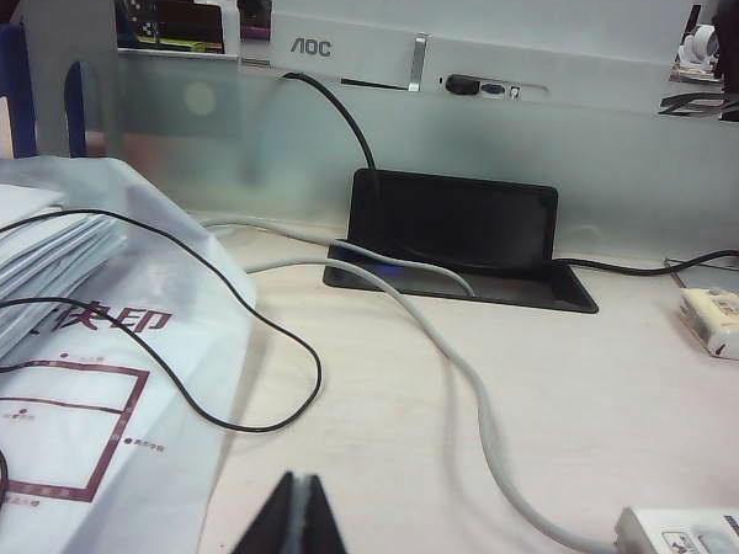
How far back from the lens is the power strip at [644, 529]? About 26.1 centimeters.
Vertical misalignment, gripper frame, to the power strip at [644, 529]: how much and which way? 15.8 centimeters down.
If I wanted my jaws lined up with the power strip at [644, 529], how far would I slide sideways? 14.3 centimeters right.
